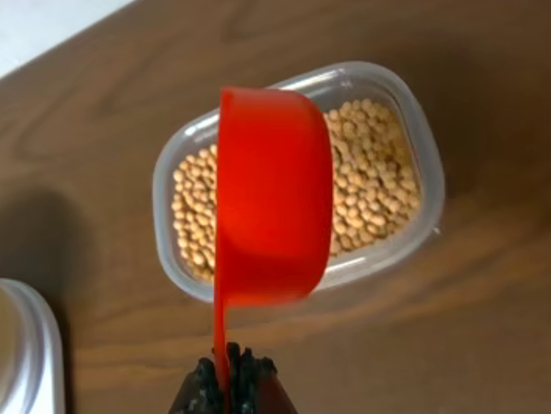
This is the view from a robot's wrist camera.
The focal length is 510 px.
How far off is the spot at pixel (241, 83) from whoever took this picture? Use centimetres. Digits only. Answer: 40.8
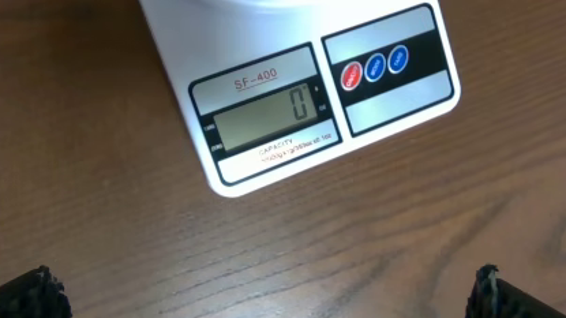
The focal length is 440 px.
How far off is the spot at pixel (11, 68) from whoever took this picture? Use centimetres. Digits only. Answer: 21.4
